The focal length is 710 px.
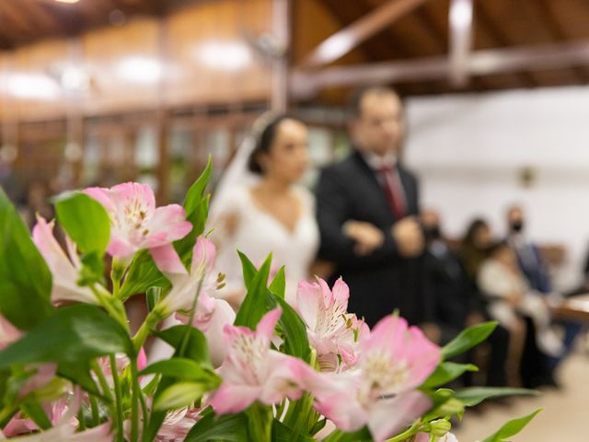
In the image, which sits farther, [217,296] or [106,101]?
[106,101]

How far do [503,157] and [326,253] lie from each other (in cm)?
672

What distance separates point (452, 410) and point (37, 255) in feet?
0.78

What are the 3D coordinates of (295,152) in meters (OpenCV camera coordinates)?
(0.00, -0.24, 2.51)

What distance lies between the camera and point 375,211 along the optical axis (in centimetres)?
253

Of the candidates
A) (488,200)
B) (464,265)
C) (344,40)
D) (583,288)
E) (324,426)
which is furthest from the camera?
(488,200)

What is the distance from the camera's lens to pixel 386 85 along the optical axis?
334 inches

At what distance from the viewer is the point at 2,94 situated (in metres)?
10.9

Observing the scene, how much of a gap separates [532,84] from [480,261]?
13.9ft

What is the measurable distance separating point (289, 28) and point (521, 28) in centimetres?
238

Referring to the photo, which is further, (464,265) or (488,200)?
(488,200)

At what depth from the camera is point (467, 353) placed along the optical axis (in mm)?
4480

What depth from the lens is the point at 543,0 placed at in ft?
22.7

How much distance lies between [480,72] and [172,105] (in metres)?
3.60

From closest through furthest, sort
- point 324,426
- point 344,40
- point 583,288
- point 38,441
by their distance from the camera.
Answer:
1. point 38,441
2. point 324,426
3. point 583,288
4. point 344,40

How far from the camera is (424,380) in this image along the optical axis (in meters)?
0.38

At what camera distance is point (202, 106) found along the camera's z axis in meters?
8.19

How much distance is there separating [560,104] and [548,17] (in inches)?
59.1

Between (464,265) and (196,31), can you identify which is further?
(196,31)

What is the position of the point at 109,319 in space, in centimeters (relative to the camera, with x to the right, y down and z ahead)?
(-10, 5, 38)

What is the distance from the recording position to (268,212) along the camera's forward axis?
2.67 metres

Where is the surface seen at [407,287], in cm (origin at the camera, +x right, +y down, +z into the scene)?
(41, 24, 262)

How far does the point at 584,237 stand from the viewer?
8.14m
